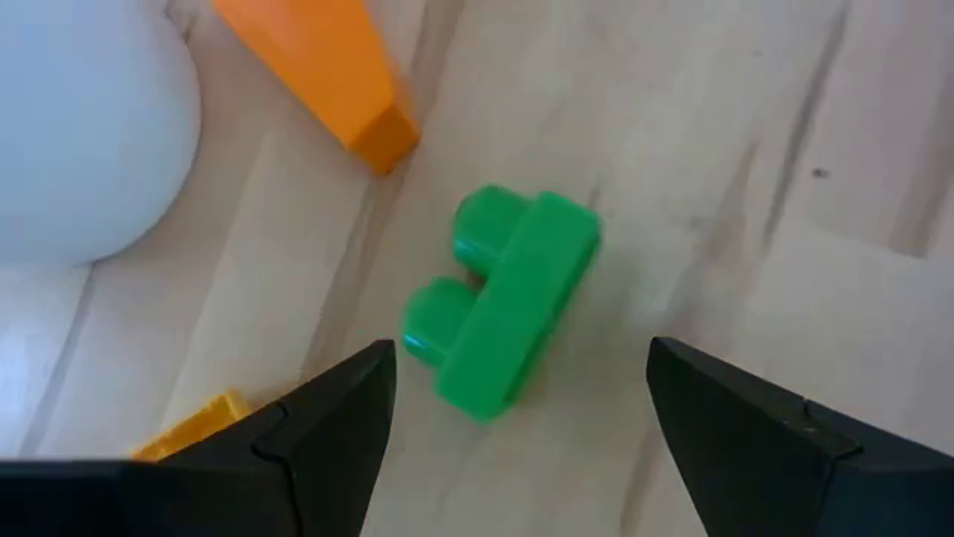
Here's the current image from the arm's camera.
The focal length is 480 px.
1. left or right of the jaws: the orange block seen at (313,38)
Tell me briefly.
Left, I think.
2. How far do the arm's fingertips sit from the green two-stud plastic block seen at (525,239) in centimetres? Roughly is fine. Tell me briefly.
Something like 3 centimetres.
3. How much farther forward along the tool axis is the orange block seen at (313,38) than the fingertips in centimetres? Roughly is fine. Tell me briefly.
6 centimetres.
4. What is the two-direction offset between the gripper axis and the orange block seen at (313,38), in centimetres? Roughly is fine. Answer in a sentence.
It's 6 centimetres left and 7 centimetres up in the gripper's frame.
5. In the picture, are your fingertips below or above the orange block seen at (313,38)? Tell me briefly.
The fingertips appear below the orange block seen at (313,38) in the picture.
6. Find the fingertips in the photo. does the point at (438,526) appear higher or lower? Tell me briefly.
In the photo, the point at (438,526) appears lower than the fingertips.
